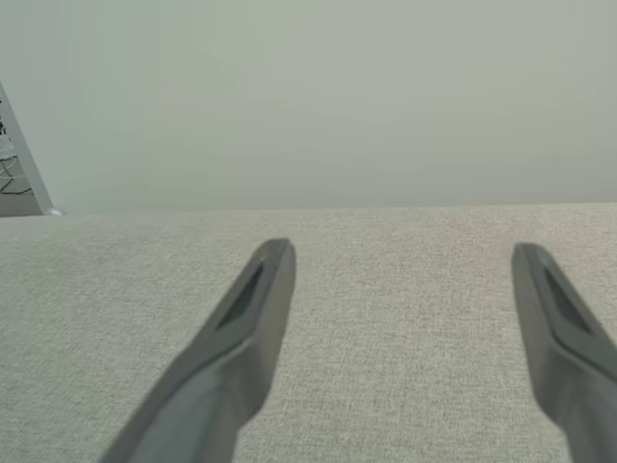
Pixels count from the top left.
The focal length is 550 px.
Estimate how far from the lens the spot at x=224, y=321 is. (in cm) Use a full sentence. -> The spot at x=224, y=321 appears at a camera distance of 9.0 cm.
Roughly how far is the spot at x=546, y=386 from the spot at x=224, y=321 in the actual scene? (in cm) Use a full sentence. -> The straight-line distance between the spot at x=546, y=386 and the spot at x=224, y=321 is 5.1 cm.
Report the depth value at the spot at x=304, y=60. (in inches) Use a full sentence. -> Measured from the camera, the spot at x=304, y=60 is 26.7 in away.
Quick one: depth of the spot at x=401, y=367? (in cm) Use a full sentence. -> The estimated depth of the spot at x=401, y=367 from the camera is 30.0 cm.
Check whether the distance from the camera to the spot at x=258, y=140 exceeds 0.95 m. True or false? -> false
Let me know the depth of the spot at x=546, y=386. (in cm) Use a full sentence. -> The distance from the camera to the spot at x=546, y=386 is 8.2 cm.
